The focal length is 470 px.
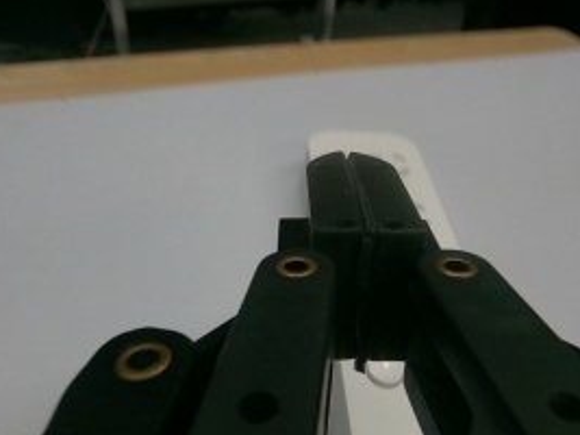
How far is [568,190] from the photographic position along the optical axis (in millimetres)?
322

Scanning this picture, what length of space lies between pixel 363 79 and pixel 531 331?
38.8cm

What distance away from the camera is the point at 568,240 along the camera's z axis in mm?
284

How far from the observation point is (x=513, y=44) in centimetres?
56.1

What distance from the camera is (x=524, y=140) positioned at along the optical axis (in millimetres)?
366

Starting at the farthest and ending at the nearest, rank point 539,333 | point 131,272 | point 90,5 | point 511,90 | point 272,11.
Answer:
1. point 272,11
2. point 90,5
3. point 511,90
4. point 131,272
5. point 539,333

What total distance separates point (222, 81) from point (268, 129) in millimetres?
112

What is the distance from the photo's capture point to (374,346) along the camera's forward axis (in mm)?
88

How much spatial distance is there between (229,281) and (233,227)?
4.0cm

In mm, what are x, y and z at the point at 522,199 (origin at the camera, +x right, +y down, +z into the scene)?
(158, -13, 311)

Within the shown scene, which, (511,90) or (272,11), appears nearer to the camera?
(511,90)

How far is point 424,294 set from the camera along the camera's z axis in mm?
73

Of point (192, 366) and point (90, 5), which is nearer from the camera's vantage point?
point (192, 366)

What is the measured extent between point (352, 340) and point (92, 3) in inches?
76.95

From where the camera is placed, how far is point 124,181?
0.296 m

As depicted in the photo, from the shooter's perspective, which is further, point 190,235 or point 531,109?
point 531,109

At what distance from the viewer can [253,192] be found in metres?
0.297

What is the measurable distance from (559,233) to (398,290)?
0.836ft

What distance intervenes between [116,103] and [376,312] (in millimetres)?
332

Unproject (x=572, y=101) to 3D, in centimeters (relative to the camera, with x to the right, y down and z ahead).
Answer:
(26.2, -10.8, 42.3)

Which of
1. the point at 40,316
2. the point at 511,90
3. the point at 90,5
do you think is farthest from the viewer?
the point at 90,5

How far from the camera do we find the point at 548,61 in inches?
19.16

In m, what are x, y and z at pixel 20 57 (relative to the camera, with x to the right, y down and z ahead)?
(-0.985, -0.586, 1.765)
